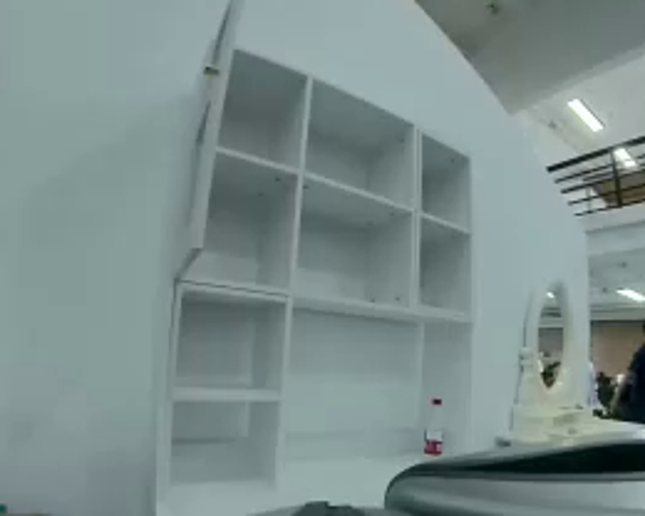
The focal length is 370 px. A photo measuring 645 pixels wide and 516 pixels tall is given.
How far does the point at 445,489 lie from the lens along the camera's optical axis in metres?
0.078

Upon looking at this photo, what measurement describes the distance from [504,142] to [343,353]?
1.551 metres

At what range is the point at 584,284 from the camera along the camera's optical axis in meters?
2.272

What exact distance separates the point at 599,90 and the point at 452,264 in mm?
4822

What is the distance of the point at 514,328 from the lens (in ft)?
5.671

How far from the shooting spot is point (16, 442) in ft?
2.326

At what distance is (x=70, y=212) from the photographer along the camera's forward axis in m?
0.894

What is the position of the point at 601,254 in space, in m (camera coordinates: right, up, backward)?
(3.283, 0.145, -3.858)

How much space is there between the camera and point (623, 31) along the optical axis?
10.974 ft

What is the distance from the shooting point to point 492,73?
4536 millimetres

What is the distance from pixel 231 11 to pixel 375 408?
122.1 cm

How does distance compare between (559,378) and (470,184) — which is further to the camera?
(559,378)

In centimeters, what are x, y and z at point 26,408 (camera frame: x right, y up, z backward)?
(-74.9, -34.9, -74.5)

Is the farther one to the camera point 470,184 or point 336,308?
point 470,184

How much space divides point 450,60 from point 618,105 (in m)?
4.251

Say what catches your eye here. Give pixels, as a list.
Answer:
- door [212, 75]

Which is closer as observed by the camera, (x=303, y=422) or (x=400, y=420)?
(x=303, y=422)

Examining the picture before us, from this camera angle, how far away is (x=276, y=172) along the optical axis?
38.36 inches
